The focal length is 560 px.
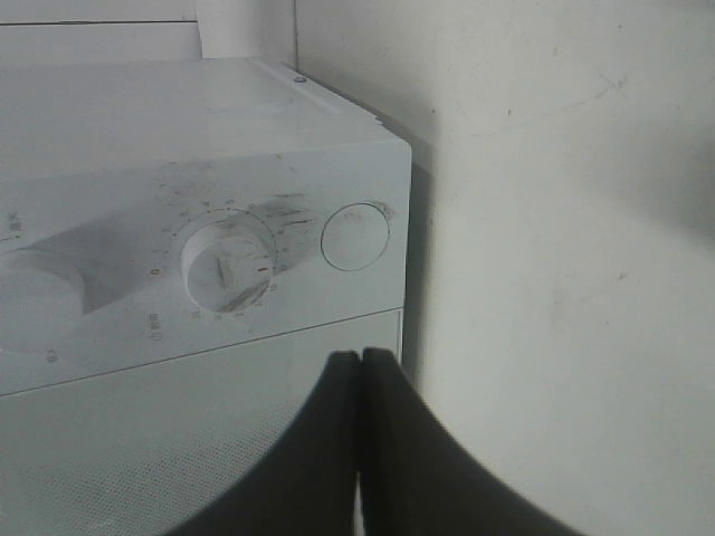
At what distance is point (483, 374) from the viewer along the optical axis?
264 millimetres

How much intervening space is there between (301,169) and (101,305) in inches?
3.99

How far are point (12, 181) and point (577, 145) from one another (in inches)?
7.82

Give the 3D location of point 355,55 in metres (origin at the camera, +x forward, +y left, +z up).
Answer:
(0.351, 0.001, 0.120)

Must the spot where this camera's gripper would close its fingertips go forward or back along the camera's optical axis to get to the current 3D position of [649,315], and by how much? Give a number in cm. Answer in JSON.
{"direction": "forward", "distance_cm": 4.9}

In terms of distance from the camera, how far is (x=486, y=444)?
0.271 meters

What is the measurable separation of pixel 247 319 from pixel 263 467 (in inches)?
7.65

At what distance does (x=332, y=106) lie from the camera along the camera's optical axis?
1.038 feet

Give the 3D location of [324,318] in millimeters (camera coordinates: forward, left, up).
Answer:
(281, 17, -36)

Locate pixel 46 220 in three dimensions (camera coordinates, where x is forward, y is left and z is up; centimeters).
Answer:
(21.3, 11.8, 1.0)

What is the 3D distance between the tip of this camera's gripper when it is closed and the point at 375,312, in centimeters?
17.1

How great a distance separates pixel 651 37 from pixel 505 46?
0.066 m

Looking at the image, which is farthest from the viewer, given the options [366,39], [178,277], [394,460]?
[366,39]

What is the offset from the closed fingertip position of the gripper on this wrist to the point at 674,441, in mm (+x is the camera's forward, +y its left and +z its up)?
(47, -94, -27)

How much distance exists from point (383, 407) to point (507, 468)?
192 millimetres

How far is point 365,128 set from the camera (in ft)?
0.893

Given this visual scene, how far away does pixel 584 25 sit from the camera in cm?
17.6

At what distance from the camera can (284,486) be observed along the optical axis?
0.227ft

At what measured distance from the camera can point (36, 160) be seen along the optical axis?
218 mm

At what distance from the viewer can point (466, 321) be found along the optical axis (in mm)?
271

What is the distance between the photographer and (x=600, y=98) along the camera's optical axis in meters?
0.174

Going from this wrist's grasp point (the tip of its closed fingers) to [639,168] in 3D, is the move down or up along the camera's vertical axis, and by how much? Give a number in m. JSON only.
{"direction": "up", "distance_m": 0.054}

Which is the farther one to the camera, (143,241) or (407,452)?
(143,241)

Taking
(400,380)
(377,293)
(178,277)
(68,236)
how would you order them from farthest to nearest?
(377,293)
(178,277)
(68,236)
(400,380)

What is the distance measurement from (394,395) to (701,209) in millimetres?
106

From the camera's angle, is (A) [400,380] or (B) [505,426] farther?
(B) [505,426]

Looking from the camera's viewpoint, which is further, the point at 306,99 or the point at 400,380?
the point at 306,99
